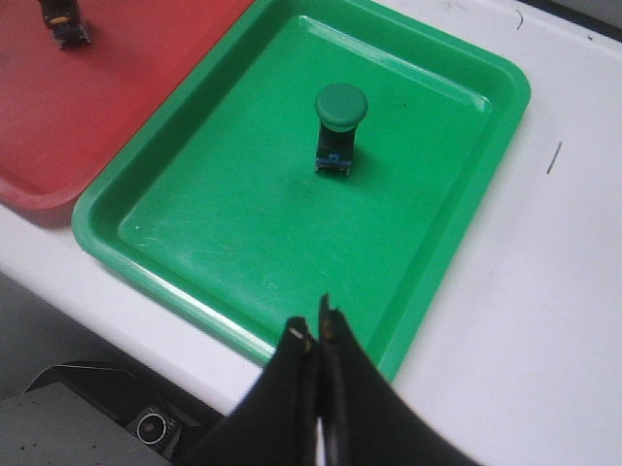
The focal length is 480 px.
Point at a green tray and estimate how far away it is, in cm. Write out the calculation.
Position in the image: (212, 211)
Endpoints: (163, 104), (456, 247)
Size in the image = √((456 − 163)² + (247 − 104)²) = 326 px
True size ≈ 25.7 cm
Depth = focal length × true size / size in the image = 480 × 25.7 / 326 = 37.8 cm
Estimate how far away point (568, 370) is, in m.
0.34
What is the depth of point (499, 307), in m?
0.36
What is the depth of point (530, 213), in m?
0.40
